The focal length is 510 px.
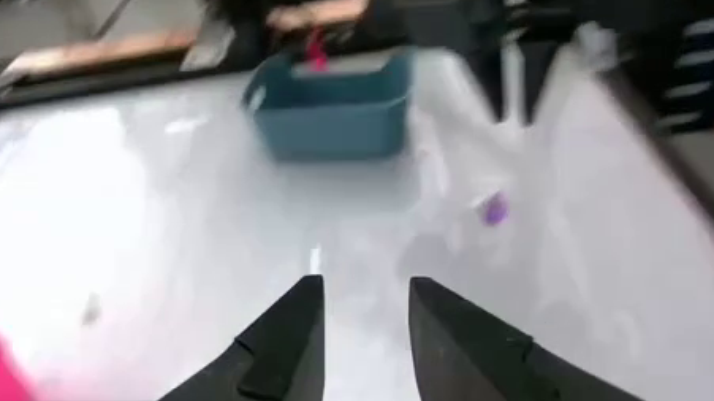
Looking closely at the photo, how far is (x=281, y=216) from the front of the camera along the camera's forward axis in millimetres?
432

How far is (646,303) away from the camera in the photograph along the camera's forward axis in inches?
13.16

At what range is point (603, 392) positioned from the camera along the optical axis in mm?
63

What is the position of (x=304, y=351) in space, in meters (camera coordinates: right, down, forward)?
(-0.007, 0.021, 0.071)

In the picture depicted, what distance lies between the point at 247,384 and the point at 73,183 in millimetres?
523

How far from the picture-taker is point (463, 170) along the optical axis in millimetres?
447

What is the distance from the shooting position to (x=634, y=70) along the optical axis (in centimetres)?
64.2

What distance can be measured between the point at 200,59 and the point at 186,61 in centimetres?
2.0

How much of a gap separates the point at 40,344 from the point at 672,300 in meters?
0.436

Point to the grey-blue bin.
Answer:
(333, 102)

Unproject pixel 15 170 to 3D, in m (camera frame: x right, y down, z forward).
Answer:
(-0.375, -0.033, 0.533)

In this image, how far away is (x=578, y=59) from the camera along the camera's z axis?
21.75 inches

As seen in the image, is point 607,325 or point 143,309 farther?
point 143,309

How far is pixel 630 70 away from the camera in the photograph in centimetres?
64.2

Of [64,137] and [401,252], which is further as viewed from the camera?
[64,137]

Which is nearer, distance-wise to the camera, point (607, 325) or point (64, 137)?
point (607, 325)

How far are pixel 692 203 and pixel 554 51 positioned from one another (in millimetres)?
173

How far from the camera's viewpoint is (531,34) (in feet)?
1.016
